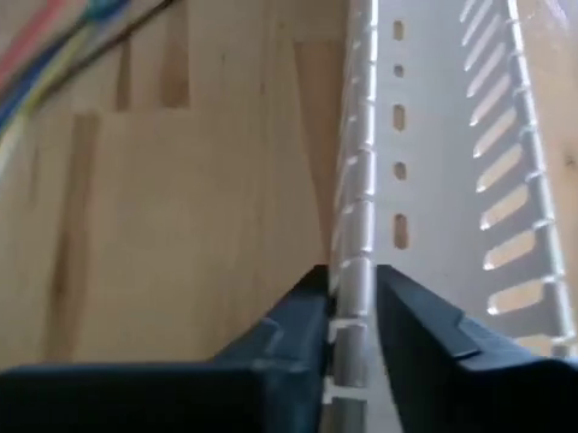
What is the distance between the camera and the point at (125, 138)? Round it. Answer in a sentence.
Answer: Its depth is about 6 in.
The point at (23, 361) closer than the point at (361, 373)? (Y/N)
Answer: N
Check whether the distance from the camera to the point at (509, 149) is below 3.9 in. (Y/N)
Answer: N
Less than 4 in from the camera: is that where the point at (9, 340) is? (Y/N)
Answer: N
Determine the distance from the point at (23, 361) to the point at (125, 138). Round it. Tell me briefly.
Answer: Close to 3 in.
Is the point at (192, 84) out past 10 in from the camera? (Y/N)
Answer: N
Camera-to-point at (361, 338) range? Round it. Tell me briefly.
Answer: Somewhere near 3 in.
